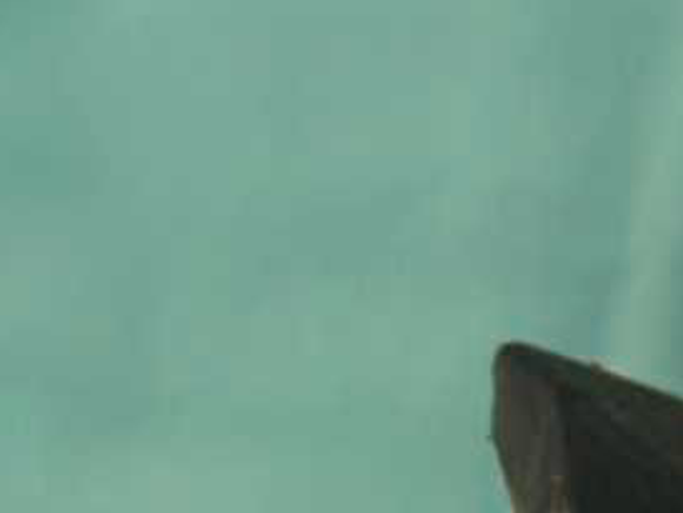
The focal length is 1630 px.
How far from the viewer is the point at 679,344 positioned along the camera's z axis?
40.0 cm

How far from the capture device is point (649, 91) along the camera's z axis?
383 mm

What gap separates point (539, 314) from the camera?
0.397 m

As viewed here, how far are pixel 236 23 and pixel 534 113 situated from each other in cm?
7.2

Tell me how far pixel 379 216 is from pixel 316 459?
0.210 ft

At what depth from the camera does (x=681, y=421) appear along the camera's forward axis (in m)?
0.127

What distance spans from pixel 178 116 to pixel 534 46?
0.273ft

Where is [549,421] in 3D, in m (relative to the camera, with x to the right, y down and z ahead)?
(0.018, 0.014, 0.143)

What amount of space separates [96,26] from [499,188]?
3.99 inches

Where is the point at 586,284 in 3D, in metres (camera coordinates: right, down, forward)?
(0.058, 0.007, 0.395)

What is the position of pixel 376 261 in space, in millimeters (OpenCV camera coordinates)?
(8, 1, 392)

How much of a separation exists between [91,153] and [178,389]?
62 mm

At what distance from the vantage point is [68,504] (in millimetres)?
406

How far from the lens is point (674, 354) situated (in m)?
0.401

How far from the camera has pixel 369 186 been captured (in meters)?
0.387

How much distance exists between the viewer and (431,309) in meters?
0.396

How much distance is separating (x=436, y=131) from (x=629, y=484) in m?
0.265

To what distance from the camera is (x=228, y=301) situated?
15.48 inches
